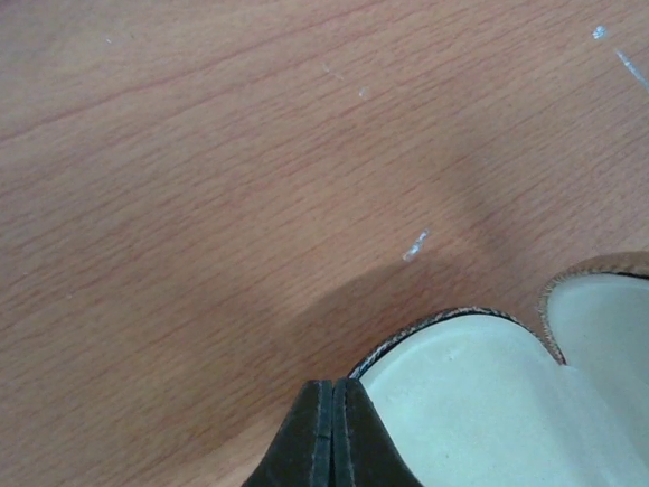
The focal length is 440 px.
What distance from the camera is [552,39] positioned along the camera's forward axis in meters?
0.131

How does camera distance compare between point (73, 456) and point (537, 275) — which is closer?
point (73, 456)

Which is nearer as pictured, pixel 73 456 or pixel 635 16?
pixel 73 456

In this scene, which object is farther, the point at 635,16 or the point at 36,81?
the point at 635,16

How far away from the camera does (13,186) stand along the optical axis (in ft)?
0.340

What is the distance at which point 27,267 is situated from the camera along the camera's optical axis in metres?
0.103

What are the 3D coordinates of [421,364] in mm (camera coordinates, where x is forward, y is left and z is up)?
(113, -25, -31)

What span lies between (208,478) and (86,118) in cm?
9.4

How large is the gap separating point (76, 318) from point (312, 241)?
6.0 centimetres

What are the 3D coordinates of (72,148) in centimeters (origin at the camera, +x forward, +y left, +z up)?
(10.7, 6.2, 2.3)

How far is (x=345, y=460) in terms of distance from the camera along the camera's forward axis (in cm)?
6.3

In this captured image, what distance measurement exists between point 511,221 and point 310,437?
0.288ft

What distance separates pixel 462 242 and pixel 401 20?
6.5cm

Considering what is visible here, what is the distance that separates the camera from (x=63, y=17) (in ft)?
0.355

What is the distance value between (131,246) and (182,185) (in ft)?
0.065

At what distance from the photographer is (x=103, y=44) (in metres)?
0.109

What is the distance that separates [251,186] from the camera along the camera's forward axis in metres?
0.113

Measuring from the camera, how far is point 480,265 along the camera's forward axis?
0.122 m

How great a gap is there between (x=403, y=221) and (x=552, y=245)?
46 mm

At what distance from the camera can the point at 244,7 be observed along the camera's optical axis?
4.58 inches

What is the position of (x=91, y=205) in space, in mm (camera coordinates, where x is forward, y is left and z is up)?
(106, 57, 9)
